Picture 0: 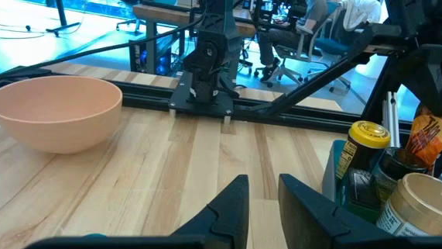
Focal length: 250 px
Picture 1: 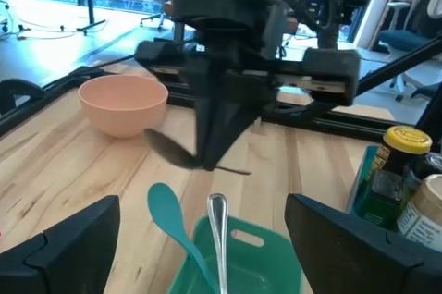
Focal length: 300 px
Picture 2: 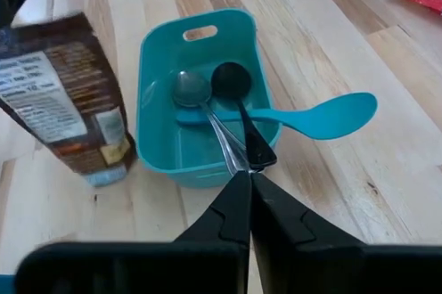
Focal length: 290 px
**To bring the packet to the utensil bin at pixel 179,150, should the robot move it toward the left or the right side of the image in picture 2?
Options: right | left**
right

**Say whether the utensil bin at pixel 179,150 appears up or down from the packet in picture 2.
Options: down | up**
down

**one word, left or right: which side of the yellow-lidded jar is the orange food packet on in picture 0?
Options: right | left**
right

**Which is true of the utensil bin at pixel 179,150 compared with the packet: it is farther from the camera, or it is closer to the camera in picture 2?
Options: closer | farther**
farther

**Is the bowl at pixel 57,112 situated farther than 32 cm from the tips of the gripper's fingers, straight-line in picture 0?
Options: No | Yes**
Yes

